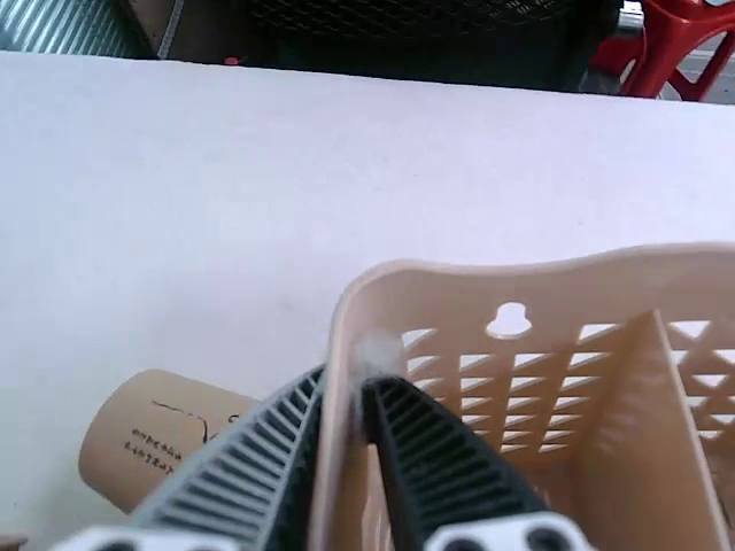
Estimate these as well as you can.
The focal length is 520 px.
(1) What's the range from the camera to point (580, 242), in millimeters?
Solution: 305 millimeters
(2) Give me the range from the camera to the fallen paper cup at (161, 442). Answer in millimeters.
Solution: 182 millimeters
(3) what depth is point (399, 207) at
Answer in millimeters.
Solution: 309 millimeters
(4) Of point (424, 46) and point (296, 233), is the latter farther from the camera? True or false?
Solution: false
(5) Length of the straight line joining point (296, 233) and the fallen paper cup at (161, 442), in millimeters?
Solution: 143 millimeters
